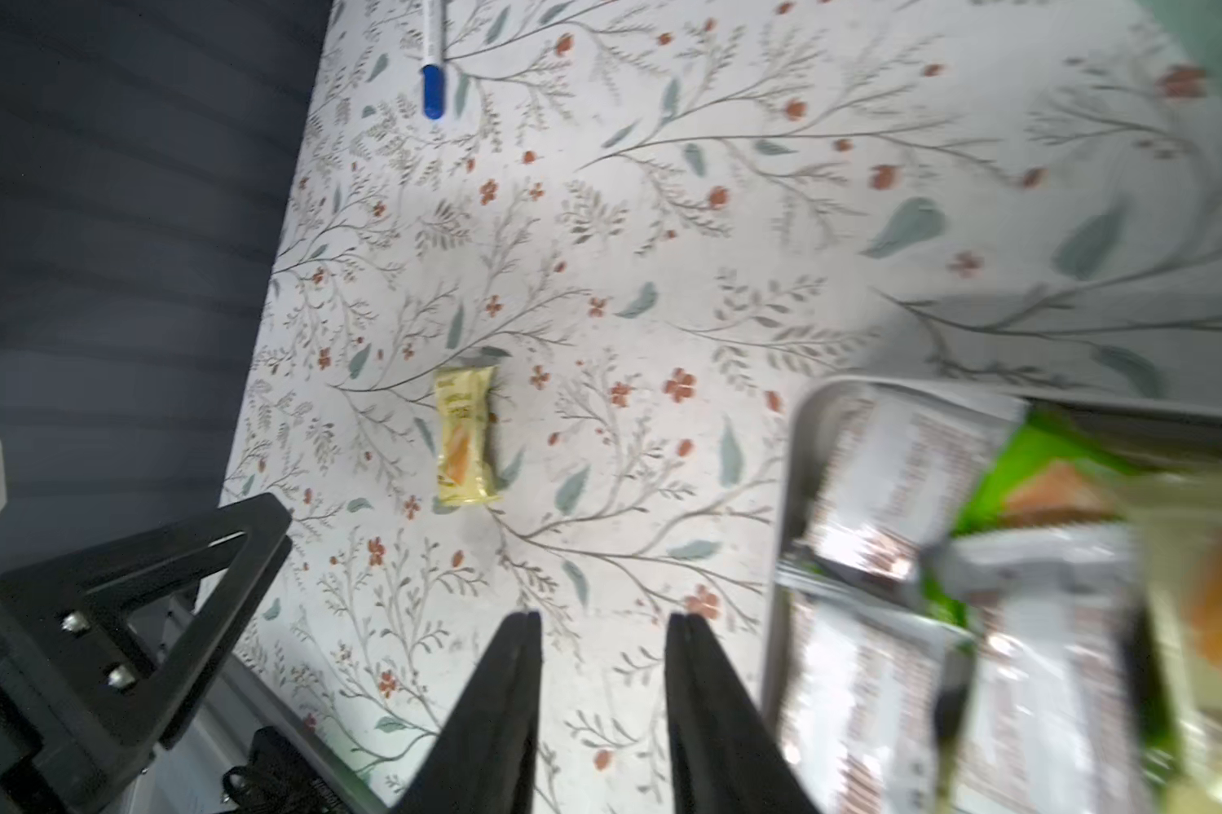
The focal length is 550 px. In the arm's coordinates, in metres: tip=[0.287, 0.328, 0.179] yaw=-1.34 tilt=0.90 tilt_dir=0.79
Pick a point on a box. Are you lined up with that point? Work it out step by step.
Box: at (792, 633)
Where the gripper would land, going straight down: (800, 564)
Gap right in the picture ≈ -0.005 m
Gap up in the picture ≈ -0.021 m
Picture right, in the arm's axes = (cos(yaw), sin(yaw)) = (cos(-1.34), sin(-1.34)) = (0.229, -0.973)
Picture up, in the arm's axes = (-sin(yaw), cos(yaw)) = (0.973, 0.229)
Move = gap right × picture right + gap up × picture up = -0.005 × (0.229, -0.973) + (-0.021) × (0.973, 0.229) = (-0.022, 0.000) m
Target = tip + move = (0.287, 0.328) + (-0.022, 0.000) = (0.265, 0.328) m
Distance to move = √((-0.022)² + 0.000²) = 0.022 m
Lined up (within 0.02 m)? 0.022 ≥ 0.02, so no
